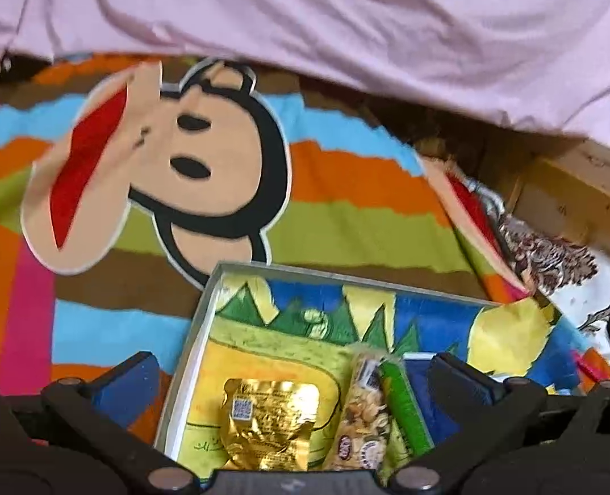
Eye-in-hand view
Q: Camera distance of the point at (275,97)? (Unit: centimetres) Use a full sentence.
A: From the lens, the point at (275,97) is about 54.6 centimetres away.
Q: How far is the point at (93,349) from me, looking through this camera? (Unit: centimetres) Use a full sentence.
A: From the lens, the point at (93,349) is about 28.3 centimetres away.
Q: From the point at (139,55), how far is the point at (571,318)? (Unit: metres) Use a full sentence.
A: The straight-line distance between the point at (139,55) and the point at (571,318) is 0.678 metres.
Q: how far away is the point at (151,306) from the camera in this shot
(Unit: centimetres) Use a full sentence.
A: The depth of the point at (151,306) is 34.5 centimetres.
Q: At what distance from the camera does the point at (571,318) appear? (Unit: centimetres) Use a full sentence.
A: The z-distance from the camera to the point at (571,318) is 44.4 centimetres.
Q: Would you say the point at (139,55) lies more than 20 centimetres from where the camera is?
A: yes
